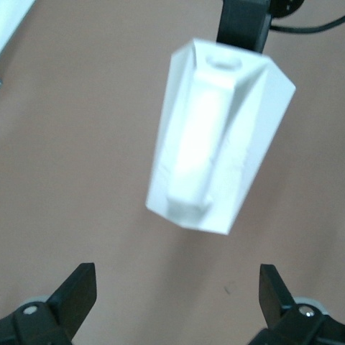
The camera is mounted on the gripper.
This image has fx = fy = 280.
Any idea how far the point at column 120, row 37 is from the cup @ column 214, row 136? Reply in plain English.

The straight-line distance between the point at column 120, row 37 and the cup @ column 214, row 136 is 0.552 meters.

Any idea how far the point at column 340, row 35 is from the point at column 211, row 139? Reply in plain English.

The straight-line distance between the point at column 340, row 35 and the point at column 211, row 139 is 0.665 meters.

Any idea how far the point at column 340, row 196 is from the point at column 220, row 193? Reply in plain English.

The straight-line distance between the point at column 340, row 196 and the point at column 220, row 193 is 0.529 meters.

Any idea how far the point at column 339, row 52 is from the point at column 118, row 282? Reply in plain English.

The straight-line distance between the point at column 339, row 52 and the point at column 118, row 282 is 0.734 meters.

